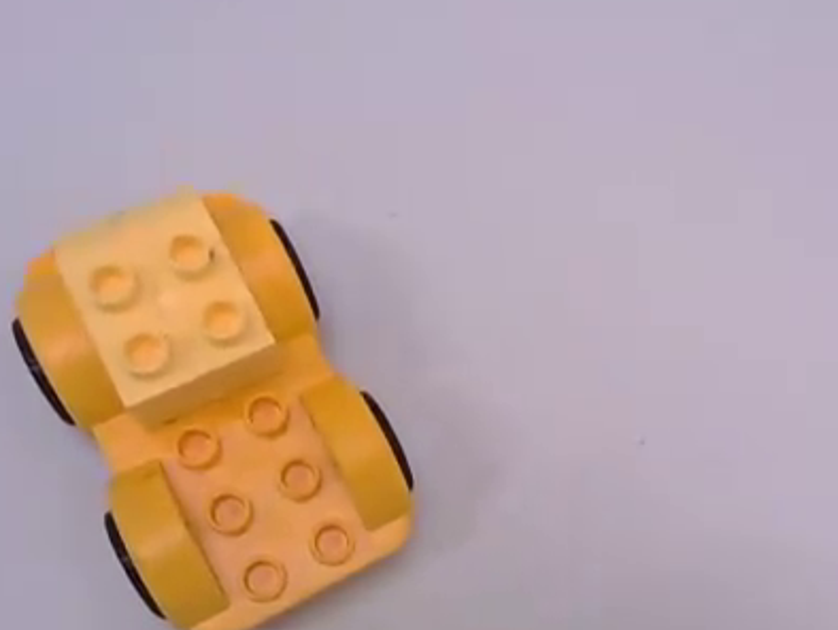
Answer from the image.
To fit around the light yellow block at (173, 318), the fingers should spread 3.1 cm.
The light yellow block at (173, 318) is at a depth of 16.7 cm.
